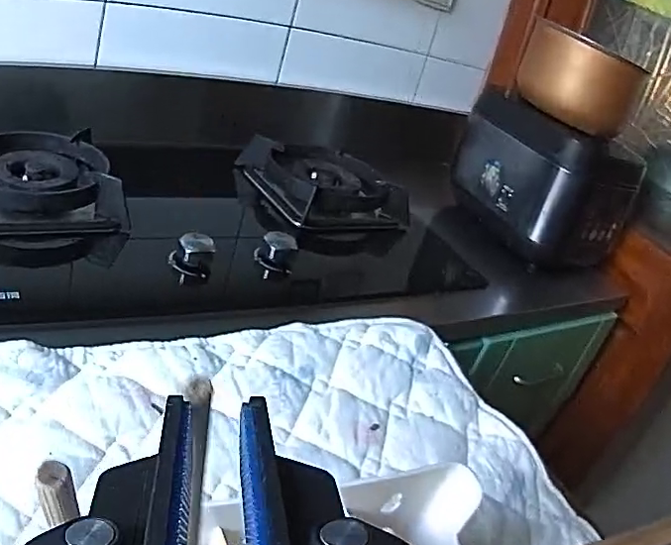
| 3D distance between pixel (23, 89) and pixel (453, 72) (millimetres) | 870 |
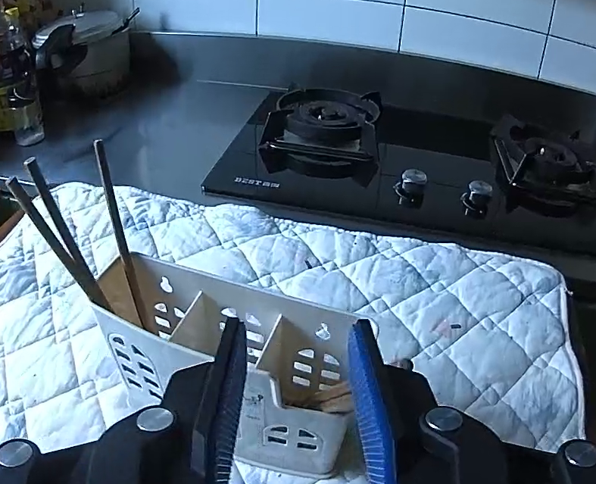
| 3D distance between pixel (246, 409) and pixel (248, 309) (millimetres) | 72 |
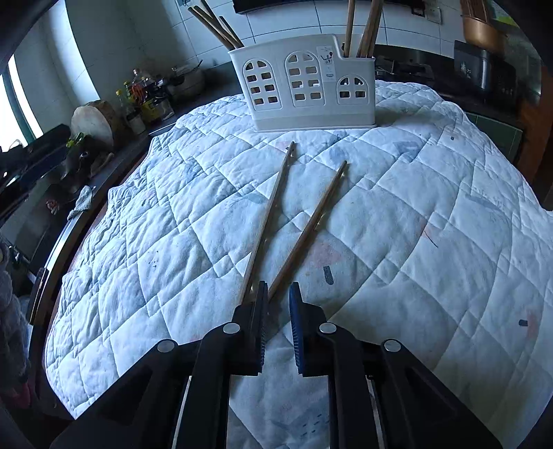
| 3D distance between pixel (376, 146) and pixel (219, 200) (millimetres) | 200 |
